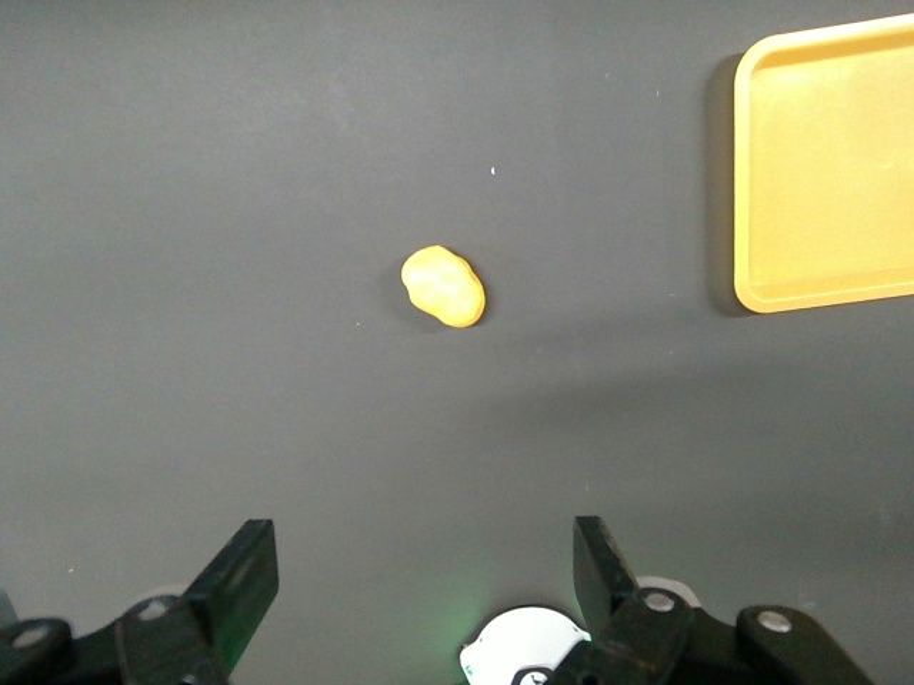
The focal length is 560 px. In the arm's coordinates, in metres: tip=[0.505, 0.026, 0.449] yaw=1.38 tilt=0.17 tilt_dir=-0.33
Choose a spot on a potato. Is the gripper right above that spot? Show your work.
Potato: at (444, 286)
Spot straight below the gripper: (460, 306)
Gap right in the picture ≈ -0.015 m
Gap up in the picture ≈ 0.020 m
Picture right, in the arm's axes = (cos(yaw), sin(yaw)) = (cos(1.38), sin(1.38)) = (0.190, 0.982)
Picture up, in the arm's axes = (-sin(yaw), cos(yaw)) = (-0.982, 0.190)
Move = gap right · picture right + gap up · picture up = -0.015 · (0.190, 0.982) + 0.020 · (-0.982, 0.190) = (-0.022, -0.011) m
Goal = tip + move = (0.505, 0.026) + (-0.022, -0.011) = (0.483, 0.015) m
Distance to move = √((-0.022)² + (-0.011)²) = 0.025 m
Lined up (within 0.02 m)? 0.025 ≥ 0.02, so no
